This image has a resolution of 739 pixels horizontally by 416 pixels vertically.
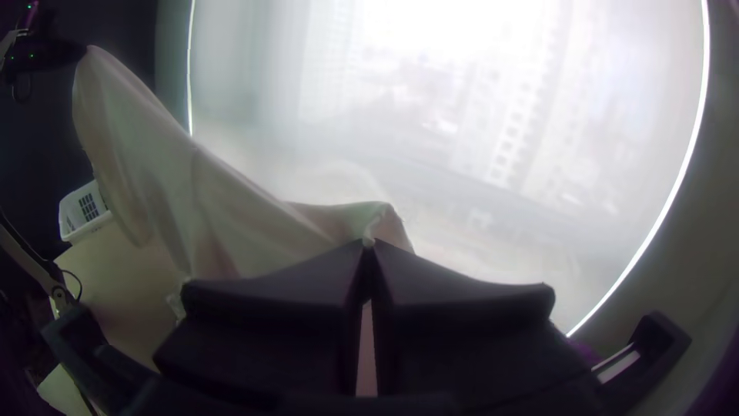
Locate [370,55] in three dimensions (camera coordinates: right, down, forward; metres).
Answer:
(0.001, -0.278, 0.563)

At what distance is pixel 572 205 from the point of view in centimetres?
52.6

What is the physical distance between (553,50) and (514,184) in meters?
0.33

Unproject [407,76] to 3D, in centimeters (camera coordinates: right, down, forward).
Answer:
(8.3, -22.3, 55.9)

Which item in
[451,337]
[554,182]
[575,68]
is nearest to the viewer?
[451,337]

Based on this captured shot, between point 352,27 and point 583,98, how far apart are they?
56.3 centimetres

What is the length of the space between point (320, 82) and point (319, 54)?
0.07m

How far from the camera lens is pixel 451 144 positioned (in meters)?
0.59

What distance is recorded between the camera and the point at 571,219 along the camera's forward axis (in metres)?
0.54

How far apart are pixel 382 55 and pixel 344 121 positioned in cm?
19.0

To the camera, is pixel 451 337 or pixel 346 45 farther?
pixel 346 45

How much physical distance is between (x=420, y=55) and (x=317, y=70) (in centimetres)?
25.6

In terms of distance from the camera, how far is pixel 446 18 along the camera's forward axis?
0.48m

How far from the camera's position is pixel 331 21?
552 mm

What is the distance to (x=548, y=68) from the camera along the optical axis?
44.3 cm

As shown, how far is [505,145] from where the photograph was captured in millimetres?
546

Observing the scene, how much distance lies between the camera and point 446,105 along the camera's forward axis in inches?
21.90

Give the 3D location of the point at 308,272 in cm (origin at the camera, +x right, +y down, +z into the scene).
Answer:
(-1.6, 2.4, 6.3)

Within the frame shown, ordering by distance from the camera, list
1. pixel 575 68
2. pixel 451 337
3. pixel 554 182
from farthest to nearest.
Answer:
pixel 554 182, pixel 575 68, pixel 451 337

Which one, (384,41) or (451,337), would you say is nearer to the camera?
(451,337)

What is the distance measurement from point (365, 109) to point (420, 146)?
160mm

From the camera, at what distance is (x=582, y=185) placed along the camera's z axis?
1.637 feet
